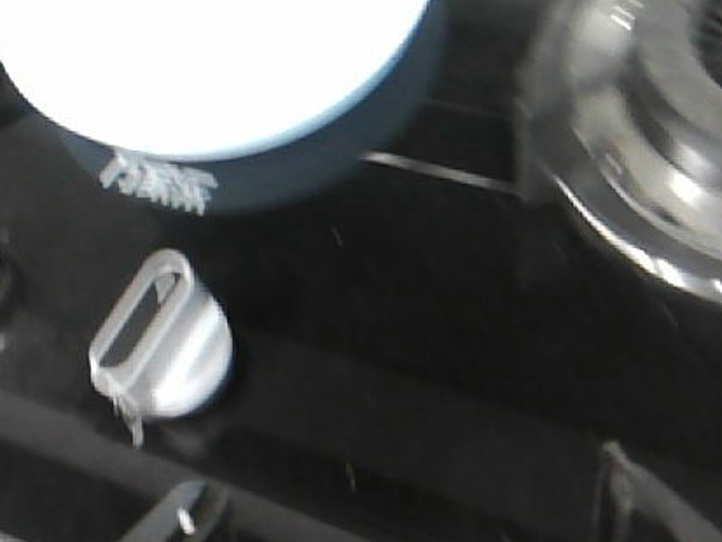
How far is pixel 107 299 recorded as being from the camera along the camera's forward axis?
31.8cm

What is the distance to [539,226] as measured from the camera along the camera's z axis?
303 millimetres

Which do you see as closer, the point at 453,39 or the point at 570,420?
the point at 570,420

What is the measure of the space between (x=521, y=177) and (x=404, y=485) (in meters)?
0.121

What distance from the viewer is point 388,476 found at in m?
0.268

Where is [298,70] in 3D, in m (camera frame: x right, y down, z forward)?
(-0.025, -0.080, 0.348)

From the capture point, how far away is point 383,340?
0.955 ft

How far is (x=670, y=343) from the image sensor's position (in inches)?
10.78

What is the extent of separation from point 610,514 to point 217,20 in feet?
1.039

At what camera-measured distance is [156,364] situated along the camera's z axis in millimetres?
264

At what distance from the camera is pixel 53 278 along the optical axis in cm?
32.7

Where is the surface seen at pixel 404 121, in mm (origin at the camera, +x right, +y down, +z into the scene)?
(17, -58, 335)

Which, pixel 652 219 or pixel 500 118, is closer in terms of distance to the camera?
pixel 652 219

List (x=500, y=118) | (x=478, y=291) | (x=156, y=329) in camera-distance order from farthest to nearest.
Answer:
1. (x=500, y=118)
2. (x=478, y=291)
3. (x=156, y=329)

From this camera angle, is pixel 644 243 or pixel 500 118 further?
pixel 500 118

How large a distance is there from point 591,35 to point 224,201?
0.151 meters

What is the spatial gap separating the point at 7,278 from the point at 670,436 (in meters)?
0.242

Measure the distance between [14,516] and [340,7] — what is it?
229mm

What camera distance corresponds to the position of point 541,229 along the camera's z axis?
11.89 inches

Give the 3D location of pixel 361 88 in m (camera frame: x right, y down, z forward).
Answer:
(0.000, -0.069, 0.329)

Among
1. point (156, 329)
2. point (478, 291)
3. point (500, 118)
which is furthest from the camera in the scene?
point (500, 118)

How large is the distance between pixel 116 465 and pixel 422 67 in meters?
0.189

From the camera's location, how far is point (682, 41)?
294 millimetres
